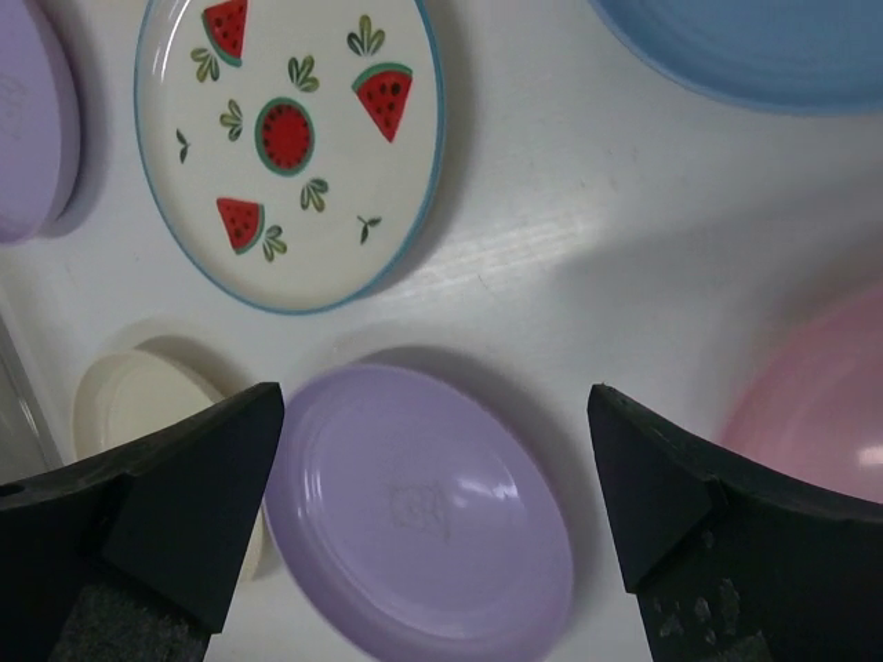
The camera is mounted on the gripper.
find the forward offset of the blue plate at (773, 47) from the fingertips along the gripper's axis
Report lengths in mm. 119 millimetres
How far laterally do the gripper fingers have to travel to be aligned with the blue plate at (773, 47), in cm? 12 centimetres right
